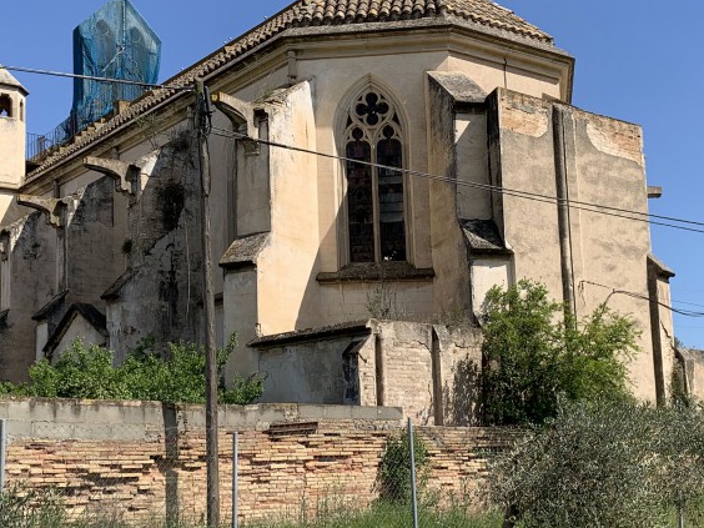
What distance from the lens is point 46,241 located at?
31578 millimetres

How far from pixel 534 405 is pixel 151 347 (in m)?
8.30

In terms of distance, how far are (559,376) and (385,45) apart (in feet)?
25.7

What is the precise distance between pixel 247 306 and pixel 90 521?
8.63 metres

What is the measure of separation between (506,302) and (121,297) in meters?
8.52

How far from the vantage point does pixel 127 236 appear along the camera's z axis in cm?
2619

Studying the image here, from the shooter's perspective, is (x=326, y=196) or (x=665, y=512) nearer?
(x=665, y=512)

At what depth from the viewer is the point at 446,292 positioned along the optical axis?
70.3ft

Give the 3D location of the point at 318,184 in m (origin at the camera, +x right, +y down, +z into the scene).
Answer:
(-0.67, -1.63, 22.82)

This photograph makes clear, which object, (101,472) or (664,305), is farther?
(664,305)

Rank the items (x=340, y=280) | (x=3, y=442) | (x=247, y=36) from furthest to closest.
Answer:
(x=247, y=36) > (x=340, y=280) > (x=3, y=442)

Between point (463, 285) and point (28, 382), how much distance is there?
14.2 m

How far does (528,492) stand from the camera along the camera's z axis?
34.4ft

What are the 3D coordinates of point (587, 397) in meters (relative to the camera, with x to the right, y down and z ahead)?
(4.08, 2.32, 19.48)

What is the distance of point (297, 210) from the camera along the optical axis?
72.6ft

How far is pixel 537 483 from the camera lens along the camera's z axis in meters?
10.5

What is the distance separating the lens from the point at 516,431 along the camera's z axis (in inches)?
699

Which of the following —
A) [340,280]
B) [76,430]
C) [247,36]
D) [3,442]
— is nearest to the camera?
[3,442]

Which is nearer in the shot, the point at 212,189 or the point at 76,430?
the point at 76,430

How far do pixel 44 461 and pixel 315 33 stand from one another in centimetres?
1253

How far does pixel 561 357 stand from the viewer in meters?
19.8

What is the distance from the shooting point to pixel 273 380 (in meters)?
20.0

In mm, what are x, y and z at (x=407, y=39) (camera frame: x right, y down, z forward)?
(1137, -4600, 22861)
